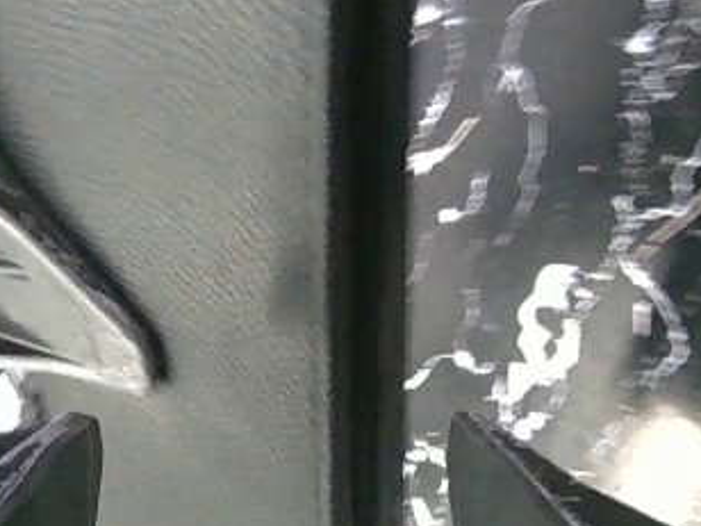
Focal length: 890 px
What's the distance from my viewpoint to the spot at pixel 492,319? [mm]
~349 mm.
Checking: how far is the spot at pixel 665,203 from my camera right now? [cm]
~29.9 cm.
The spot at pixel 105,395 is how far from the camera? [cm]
~20.0 cm.
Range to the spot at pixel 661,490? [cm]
~29.9 cm.
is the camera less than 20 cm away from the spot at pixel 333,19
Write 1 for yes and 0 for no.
1
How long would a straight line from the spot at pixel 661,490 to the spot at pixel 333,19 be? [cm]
~23.3 cm.
